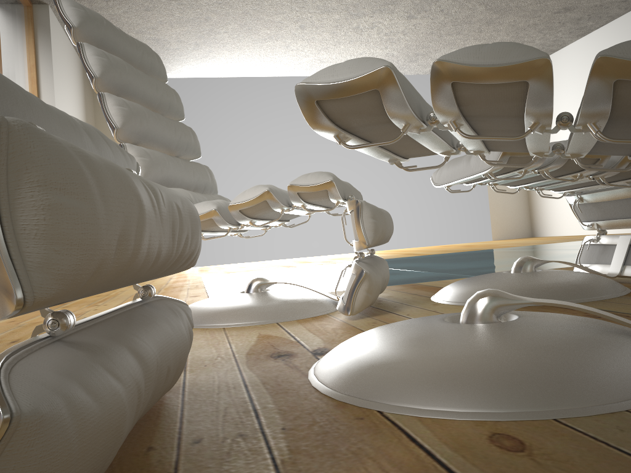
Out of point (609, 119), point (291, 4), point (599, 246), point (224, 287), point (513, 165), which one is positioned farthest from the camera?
point (291, 4)

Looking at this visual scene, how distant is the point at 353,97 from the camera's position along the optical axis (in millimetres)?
654

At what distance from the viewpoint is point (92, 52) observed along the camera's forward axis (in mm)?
1537

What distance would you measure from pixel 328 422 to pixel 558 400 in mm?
252

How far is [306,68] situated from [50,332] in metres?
6.97

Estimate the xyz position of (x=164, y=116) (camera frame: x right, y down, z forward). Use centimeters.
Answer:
(-54, -37, 195)

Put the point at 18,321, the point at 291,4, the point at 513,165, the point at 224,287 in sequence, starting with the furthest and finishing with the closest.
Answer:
the point at 291,4, the point at 224,287, the point at 18,321, the point at 513,165

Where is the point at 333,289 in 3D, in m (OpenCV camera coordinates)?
(0.07, 0.29, 2.28)

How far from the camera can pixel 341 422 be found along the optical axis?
62 centimetres

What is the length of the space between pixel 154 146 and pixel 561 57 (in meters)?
6.86

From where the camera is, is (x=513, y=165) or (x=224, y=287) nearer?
(x=513, y=165)

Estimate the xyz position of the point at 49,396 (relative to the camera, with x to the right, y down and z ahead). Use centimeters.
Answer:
(-17, 12, 36)

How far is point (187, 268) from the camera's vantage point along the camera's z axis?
2.72ft

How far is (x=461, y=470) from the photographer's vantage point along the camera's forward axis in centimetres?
47

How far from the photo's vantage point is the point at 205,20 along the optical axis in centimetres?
534

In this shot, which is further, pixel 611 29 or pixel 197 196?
pixel 611 29

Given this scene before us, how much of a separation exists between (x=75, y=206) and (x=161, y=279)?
4.15 metres

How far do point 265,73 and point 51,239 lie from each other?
23.3ft

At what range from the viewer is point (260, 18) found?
5406 millimetres

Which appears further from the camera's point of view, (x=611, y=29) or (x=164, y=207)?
(x=611, y=29)

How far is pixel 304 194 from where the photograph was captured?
4.64ft

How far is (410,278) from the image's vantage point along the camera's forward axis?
2.52m

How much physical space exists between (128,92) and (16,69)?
3.13 meters
